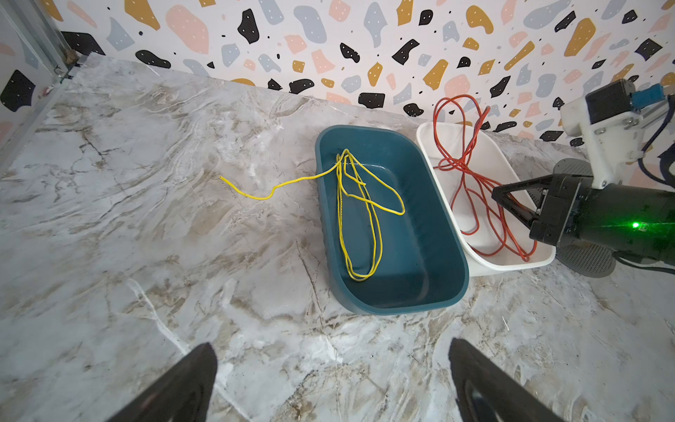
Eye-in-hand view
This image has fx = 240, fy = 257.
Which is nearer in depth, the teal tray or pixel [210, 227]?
pixel [210, 227]
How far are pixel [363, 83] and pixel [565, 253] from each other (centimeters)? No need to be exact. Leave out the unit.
47
